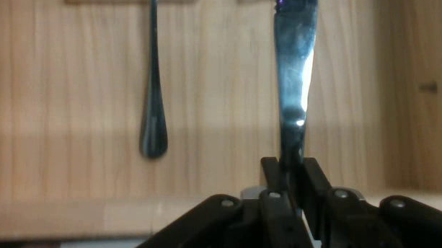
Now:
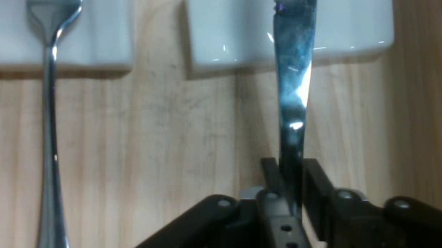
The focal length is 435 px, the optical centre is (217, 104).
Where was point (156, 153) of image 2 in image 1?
[219, 55]
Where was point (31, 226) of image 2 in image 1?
[138, 102]
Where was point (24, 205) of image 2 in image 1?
[133, 89]
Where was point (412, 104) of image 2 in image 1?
[393, 21]
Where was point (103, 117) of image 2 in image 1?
[182, 31]
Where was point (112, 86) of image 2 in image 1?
[187, 9]
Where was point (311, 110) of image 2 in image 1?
[324, 26]
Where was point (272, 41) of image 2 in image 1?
out of view
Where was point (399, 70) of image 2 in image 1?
out of view
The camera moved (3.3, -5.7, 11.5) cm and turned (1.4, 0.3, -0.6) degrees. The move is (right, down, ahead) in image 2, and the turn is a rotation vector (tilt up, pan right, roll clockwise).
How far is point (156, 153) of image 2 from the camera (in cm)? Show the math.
In image 1: (219, 55)
Lens distortion: small
Corrected for the turn = (219, 55) rotated by (-1.4, -0.3, 0.6) degrees = (217, 66)
Shift in y = 66 - 153 = -87 px
Pixels from centre = 66 - 104 = -38 px
Depth = (focal length * move down - pixels from centre * move ahead) / shift = (435 * (-5.7) - (-38) * 11.5) / (-87) = (-2479.5 - (-437)) / (-87) = -2042.5 / (-87) = 23.5 cm
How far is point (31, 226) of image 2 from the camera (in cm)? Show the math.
In image 1: (138, 102)
Lens distortion: small
Corrected for the turn = (138, 102) rotated by (-1.4, -0.3, 0.6) degrees = (136, 112)
Shift in y = 112 - 226 = -114 px
Pixels from centre = 112 - 104 = 8 px
Depth = (focal length * move down - pixels from centre * move ahead) / shift = (435 * (-5.7) - 8 * 11.5) / (-114) = (-2479.5 - 92) / (-114) = -2571.5 / (-114) = 22.6 cm
